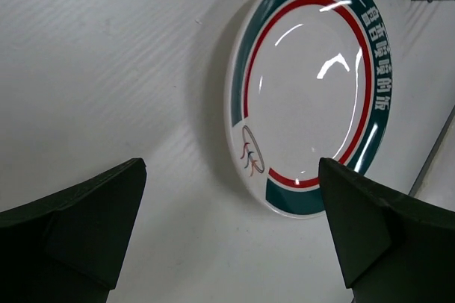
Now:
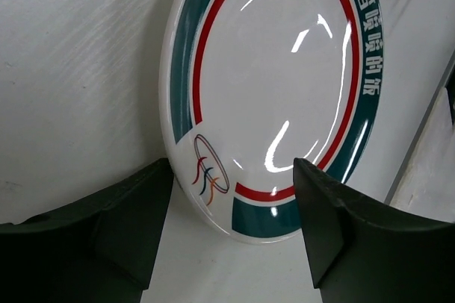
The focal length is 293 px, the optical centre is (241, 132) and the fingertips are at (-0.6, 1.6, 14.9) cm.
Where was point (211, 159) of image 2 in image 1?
[253, 146]
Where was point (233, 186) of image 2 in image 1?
[267, 169]
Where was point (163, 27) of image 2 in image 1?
[229, 49]
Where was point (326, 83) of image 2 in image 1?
[343, 99]
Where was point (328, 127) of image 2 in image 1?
[343, 136]
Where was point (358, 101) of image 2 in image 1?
[370, 115]
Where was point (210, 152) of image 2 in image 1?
[252, 140]
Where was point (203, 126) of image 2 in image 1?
[248, 120]
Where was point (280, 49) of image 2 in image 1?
[307, 70]
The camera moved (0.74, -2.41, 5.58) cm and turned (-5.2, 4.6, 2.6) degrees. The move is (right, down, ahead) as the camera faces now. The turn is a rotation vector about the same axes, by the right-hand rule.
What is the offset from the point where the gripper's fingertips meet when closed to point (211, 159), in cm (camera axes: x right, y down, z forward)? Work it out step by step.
Same point in image 1: (253, 146)
Lens distortion: small
Corrected for the turn = (253, 146) rotated by (5.2, -4.6, -2.6) degrees = (229, 119)
Parallax in y = 119 - 159 = -40 px
Pixels from centre = 119 - 132 = -13 px
Depth = (focal length * move down - pixels from centre * move ahead) / parallax = (293 * (-2.41) - (-13) * 5.58) / (-40) = (-706.13 - (-72.54)) / (-40) = -633.59 / (-40) = 15.8 cm
Right of the camera = (x - centre x) * depth / focal length = (211 - 241) * 15.8 / 293 = -1.6 cm
Down from the camera = (y - centre y) * depth / focal length = (159 - 132) * 15.8 / 293 = 1.5 cm
From the fingertips = (right, down, depth) - fingertips = (-1.6, 1.5, 15.8) - (-0.6, 1.6, 14.9) = (-1.0, -0.1, 0.9) cm
Between the fingers? maybe
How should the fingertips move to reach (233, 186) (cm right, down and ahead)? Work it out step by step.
Same point in image 1: (267, 169)
Lens distortion: small
Corrected for the turn = (267, 169) rotated by (5.2, -4.6, -2.6) degrees = (244, 141)
Parallax in y = 141 - 186 = -45 px
Pixels from centre = 141 - 132 = 9 px
Depth = (focal length * move down - pixels from centre * move ahead) / parallax = (293 * (-2.41) - 9 * 5.58) / (-45) = (-706.13 - 50.22) / (-45) = -756.35 / (-45) = 16.8 cm
Right of the camera = (x - centre x) * depth / focal length = (233 - 241) * 16.8 / 293 = -0.5 cm
Down from the camera = (y - centre y) * depth / focal length = (186 - 132) * 16.8 / 293 = 3.1 cm
From the fingertips = (right, down, depth) - fingertips = (-0.5, 3.1, 16.8) - (-0.6, 1.6, 14.9) = (0.1, 1.5, 1.9) cm
Between the fingers? no
